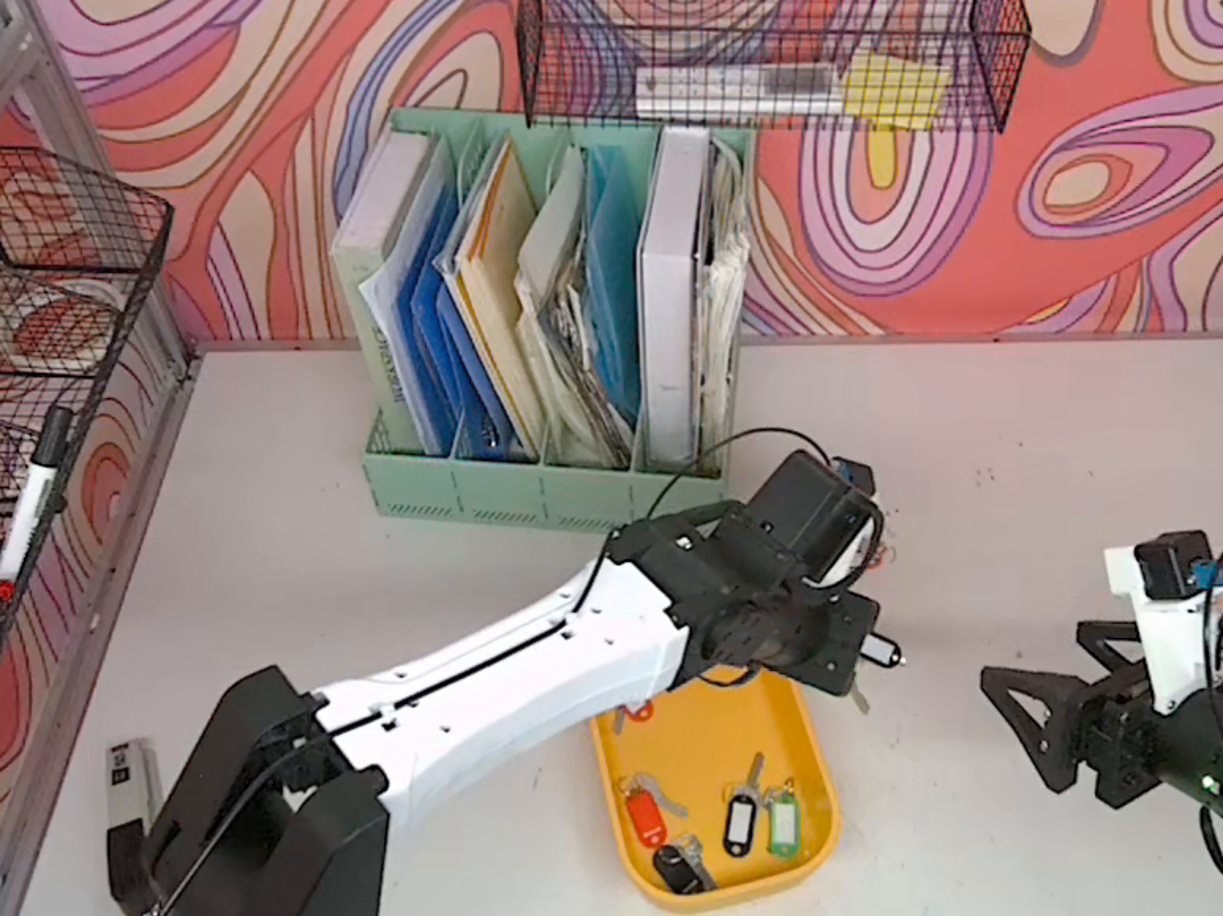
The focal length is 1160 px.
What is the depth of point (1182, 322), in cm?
126.4
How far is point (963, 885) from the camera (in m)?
0.87
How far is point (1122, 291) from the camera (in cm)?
123.3
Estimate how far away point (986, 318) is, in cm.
126.4
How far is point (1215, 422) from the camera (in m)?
1.17
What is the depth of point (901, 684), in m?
0.98
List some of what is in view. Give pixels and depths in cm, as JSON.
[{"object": "documents and folders", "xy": [525, 304], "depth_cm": 94.4}]
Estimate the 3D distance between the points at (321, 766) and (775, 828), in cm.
48.3
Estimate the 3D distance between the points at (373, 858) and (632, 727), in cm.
51.4
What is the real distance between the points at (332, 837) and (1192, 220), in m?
1.05
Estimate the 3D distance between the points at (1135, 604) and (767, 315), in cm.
68.6
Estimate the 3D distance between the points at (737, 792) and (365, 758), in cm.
49.7
